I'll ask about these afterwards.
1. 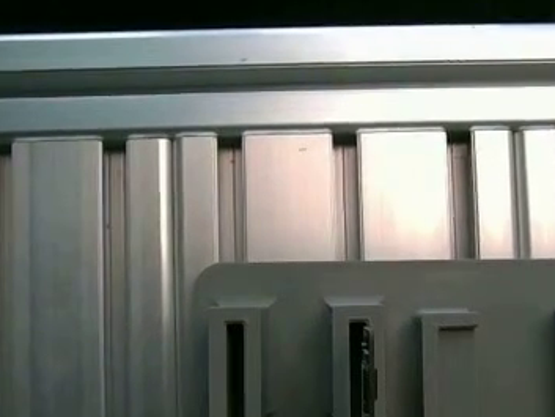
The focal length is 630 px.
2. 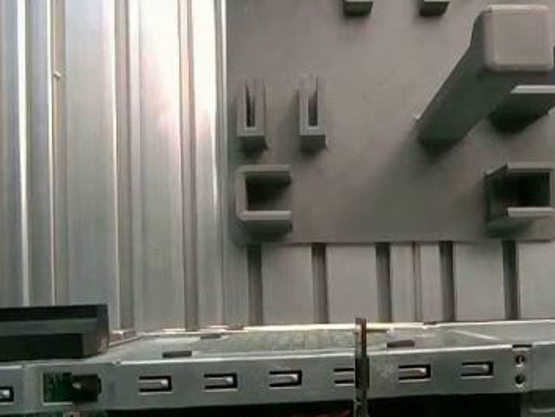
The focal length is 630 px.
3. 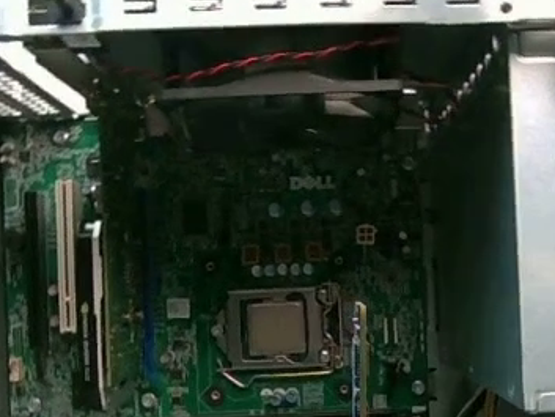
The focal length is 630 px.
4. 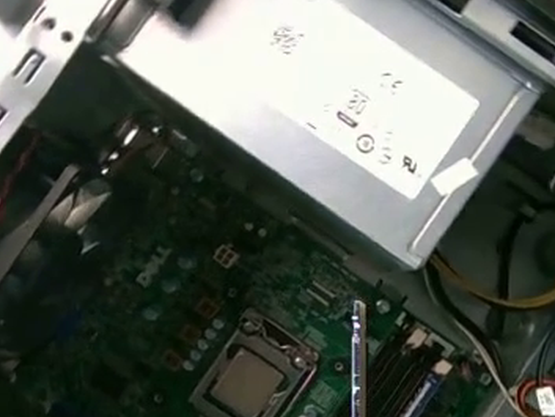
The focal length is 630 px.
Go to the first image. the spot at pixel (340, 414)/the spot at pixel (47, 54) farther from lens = The spot at pixel (47, 54)
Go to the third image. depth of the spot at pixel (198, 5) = 0.220m
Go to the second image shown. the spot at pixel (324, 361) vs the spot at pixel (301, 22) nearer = The spot at pixel (324, 361)
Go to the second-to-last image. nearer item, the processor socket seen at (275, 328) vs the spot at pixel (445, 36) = The spot at pixel (445, 36)
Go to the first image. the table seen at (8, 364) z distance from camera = 0.209m
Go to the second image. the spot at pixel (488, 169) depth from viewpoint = 0.380m
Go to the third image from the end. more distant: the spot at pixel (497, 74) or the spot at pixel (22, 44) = The spot at pixel (22, 44)
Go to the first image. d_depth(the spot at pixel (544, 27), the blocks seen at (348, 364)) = 0.033m
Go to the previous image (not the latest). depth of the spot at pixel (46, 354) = 0.359m
